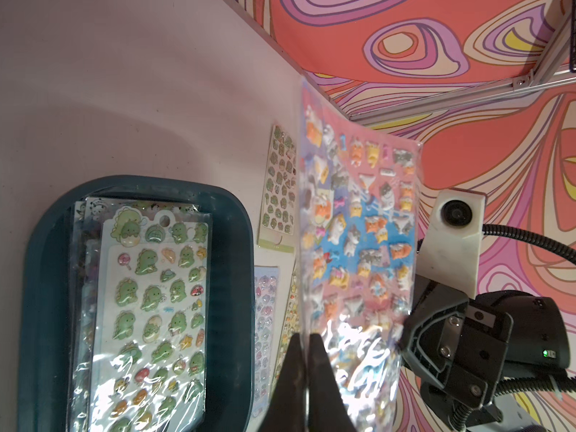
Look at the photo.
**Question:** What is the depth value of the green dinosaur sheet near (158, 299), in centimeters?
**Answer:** 22 cm.

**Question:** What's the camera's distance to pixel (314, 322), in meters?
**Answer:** 0.10 m.

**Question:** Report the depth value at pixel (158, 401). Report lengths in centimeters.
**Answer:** 22 cm.

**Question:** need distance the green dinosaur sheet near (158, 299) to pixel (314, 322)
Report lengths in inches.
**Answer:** 7 in.

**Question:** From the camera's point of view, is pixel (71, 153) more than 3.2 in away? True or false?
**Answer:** True.

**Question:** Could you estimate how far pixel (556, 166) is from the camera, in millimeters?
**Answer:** 507 mm.

